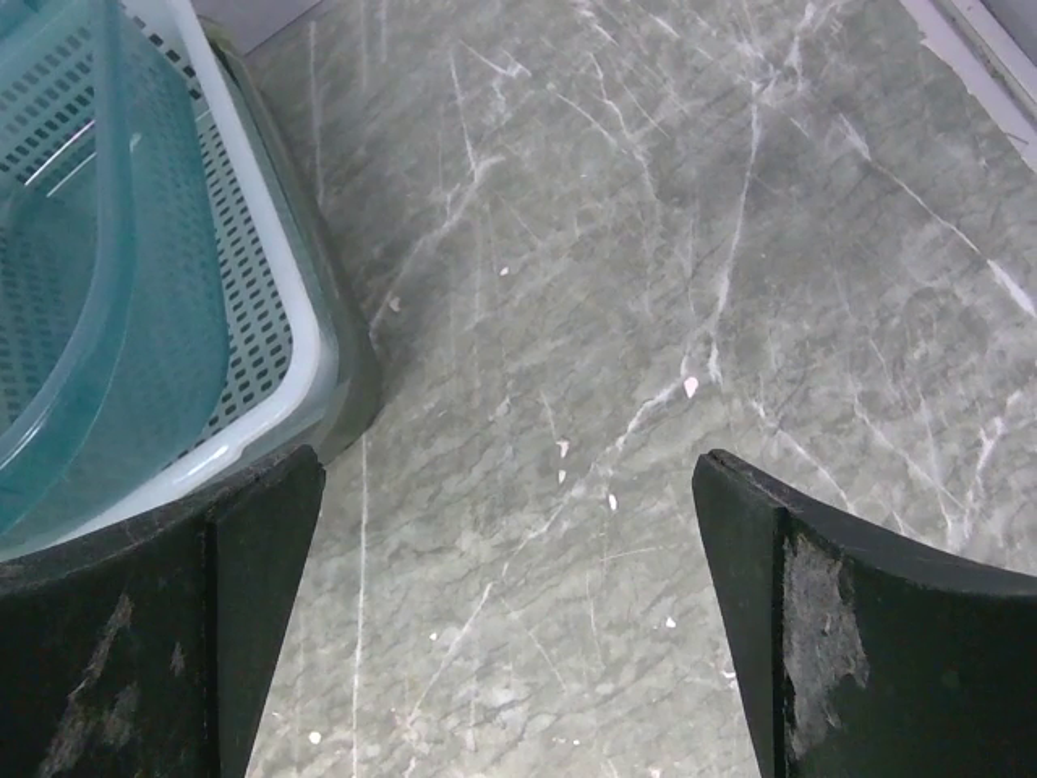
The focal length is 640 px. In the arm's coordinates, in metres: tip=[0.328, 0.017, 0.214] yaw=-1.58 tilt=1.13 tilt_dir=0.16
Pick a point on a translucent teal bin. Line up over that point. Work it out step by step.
Translucent teal bin: at (114, 320)
Going straight down, the gripper lands at: (656, 495)
Gap right in the image ≈ -0.168 m
Gap up in the image ≈ 0.057 m
Image right, in the arm's axes = (cos(yaw), sin(yaw)) = (cos(-1.58), sin(-1.58)) = (-0.009, -1.000)
Image up, in the arm's axes = (-sin(yaw), cos(yaw)) = (1.000, -0.009)
Move = gap right * image right + gap up * image up = -0.168 * (-0.009, -1.000) + 0.057 * (1.000, -0.009) = (0.059, 0.167) m
Target = tip + move = (0.328, 0.017) + (0.059, 0.167) = (0.387, 0.184) m
Distance to move = sqrt(0.059^2 + 0.167^2) = 0.177 m
Already lined up (within 0.02 m)? 0.177 >= 0.02, so no
